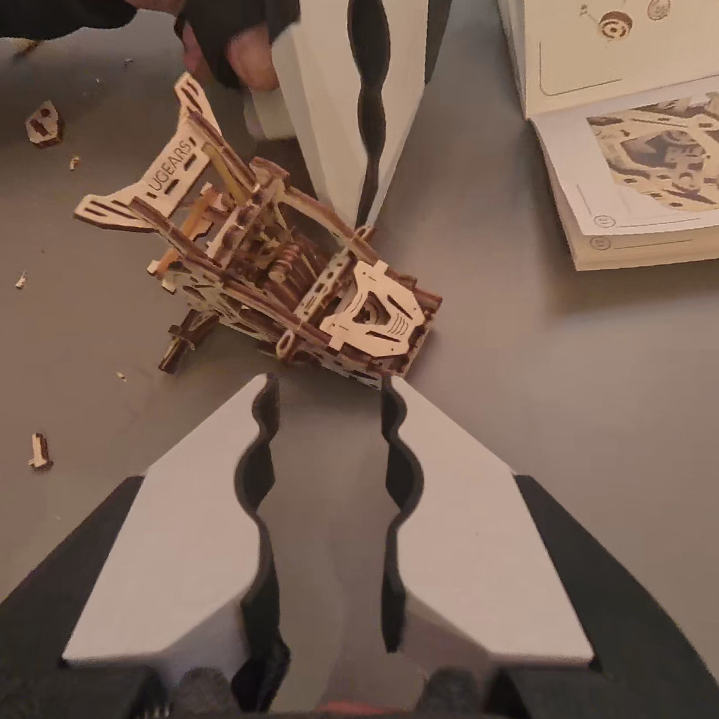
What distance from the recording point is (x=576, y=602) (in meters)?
0.067

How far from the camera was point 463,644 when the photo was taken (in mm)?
61

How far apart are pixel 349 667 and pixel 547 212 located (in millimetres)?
182

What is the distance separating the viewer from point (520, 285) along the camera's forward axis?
19.0 centimetres

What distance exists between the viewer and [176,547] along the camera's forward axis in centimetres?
7.2

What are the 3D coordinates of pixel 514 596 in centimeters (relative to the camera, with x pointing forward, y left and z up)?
(6.8, -2.3, -3.5)

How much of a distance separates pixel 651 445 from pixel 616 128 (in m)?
0.118

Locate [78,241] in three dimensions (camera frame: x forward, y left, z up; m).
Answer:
(0.242, 0.141, 0.057)

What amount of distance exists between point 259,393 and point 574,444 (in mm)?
107

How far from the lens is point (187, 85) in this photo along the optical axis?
14.5cm

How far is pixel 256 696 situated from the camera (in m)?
0.140

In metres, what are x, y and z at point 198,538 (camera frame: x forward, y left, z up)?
(0.074, 0.027, -0.030)

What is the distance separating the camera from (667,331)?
0.564 ft

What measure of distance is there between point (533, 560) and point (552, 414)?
0.329 ft

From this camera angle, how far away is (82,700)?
5.0 centimetres

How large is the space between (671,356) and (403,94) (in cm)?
13.0

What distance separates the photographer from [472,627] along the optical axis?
0.062 metres
